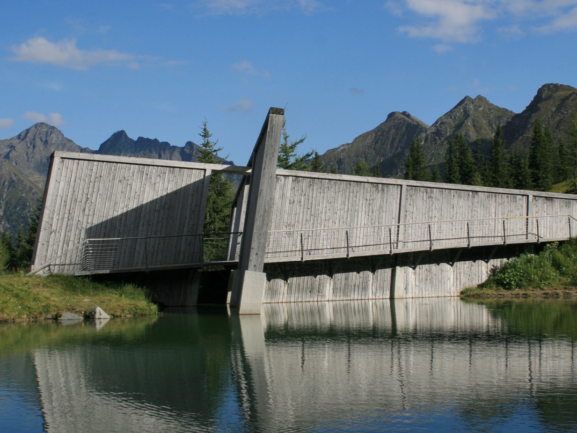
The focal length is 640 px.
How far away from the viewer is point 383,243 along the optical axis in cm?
2181

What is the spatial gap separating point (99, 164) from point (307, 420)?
46.6 feet

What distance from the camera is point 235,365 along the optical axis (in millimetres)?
10130

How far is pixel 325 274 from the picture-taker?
2174cm

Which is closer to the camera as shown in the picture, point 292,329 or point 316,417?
point 316,417

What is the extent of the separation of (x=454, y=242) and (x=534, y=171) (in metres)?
52.0

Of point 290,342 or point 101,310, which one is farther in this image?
point 101,310

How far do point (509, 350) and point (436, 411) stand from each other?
445 centimetres

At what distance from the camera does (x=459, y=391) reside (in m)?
8.11

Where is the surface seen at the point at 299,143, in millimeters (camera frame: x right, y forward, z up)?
(717, 41714, 4832)

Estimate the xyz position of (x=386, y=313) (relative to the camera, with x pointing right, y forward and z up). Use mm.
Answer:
(2780, 17957, -2747)

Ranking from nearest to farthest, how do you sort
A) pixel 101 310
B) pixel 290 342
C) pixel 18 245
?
pixel 290 342 → pixel 101 310 → pixel 18 245

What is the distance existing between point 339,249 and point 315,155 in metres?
27.9

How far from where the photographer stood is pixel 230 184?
43257 mm

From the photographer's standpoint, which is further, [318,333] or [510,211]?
[510,211]

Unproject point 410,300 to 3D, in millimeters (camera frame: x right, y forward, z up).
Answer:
(4340, 22528, -2971)

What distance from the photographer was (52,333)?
47.0ft

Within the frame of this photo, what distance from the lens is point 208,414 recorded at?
733 cm

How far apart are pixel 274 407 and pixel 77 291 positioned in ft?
40.1

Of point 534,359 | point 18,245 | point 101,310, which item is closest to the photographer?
point 534,359

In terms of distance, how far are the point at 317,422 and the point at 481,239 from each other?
58.2ft

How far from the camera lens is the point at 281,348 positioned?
1182 cm

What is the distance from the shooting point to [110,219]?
1952cm
